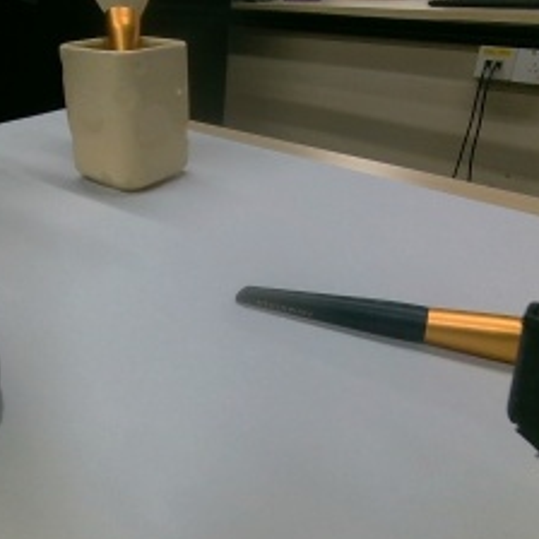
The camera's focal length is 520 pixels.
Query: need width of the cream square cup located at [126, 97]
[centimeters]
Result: 9.6
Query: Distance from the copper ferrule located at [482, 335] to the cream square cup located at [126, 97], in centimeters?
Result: 28.7
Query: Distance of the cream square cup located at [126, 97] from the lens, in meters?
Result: 0.387
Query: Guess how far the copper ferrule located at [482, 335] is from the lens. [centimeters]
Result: 24.0
